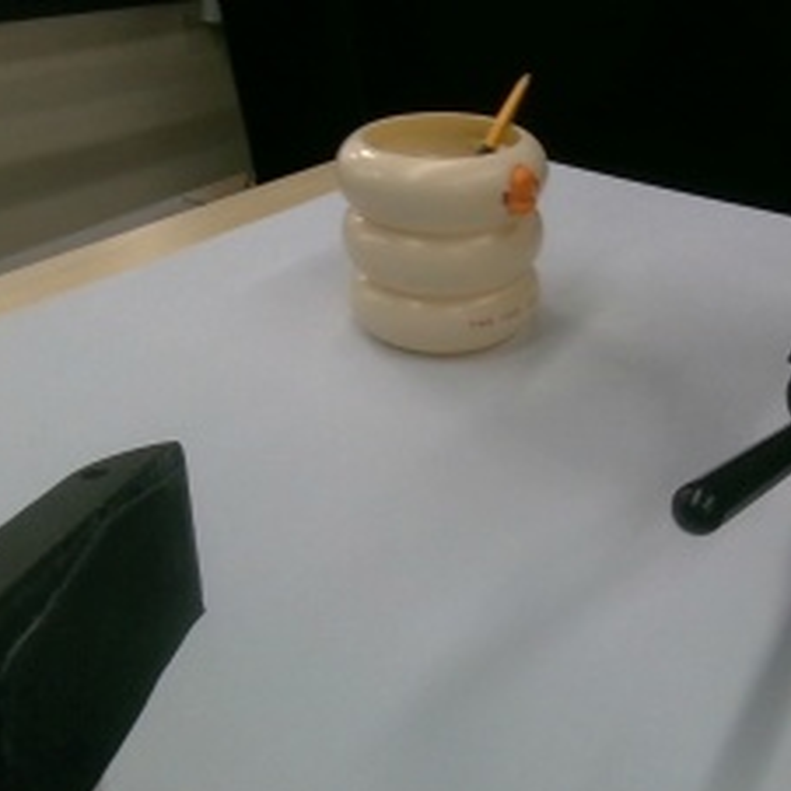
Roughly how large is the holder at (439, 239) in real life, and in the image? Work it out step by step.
True size ≈ 13.0 cm
Edges: (437, 115), (454, 356)
Apparent size = √((454 − 437)² + (356 − 115)²) = 242 px
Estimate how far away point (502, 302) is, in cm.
37.8
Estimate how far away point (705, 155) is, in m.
1.008
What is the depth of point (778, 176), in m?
0.953
